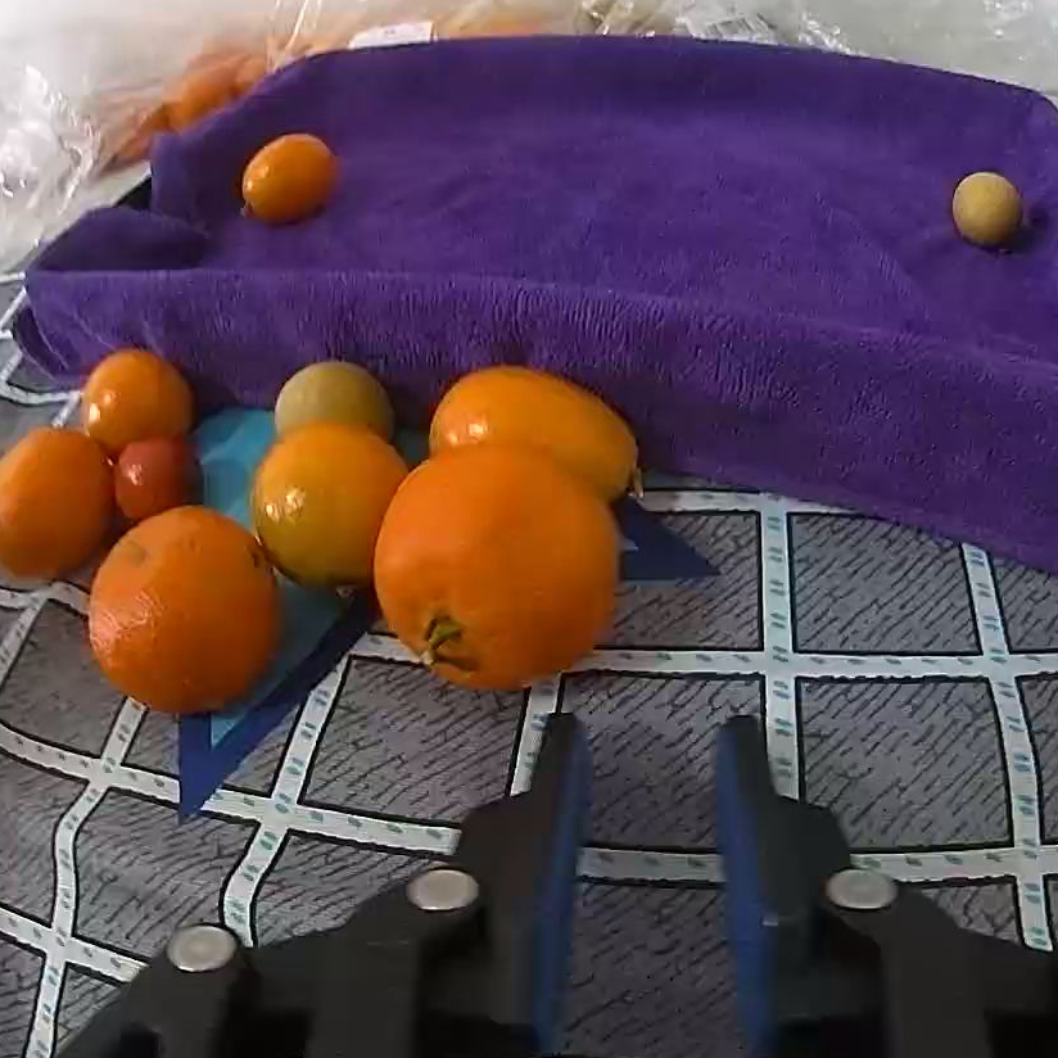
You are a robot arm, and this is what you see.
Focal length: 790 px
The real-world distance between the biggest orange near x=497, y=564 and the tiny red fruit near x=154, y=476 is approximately 99 millimetres.
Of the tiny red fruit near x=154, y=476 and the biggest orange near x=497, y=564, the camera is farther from the tiny red fruit.
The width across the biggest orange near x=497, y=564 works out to 40 millimetres.
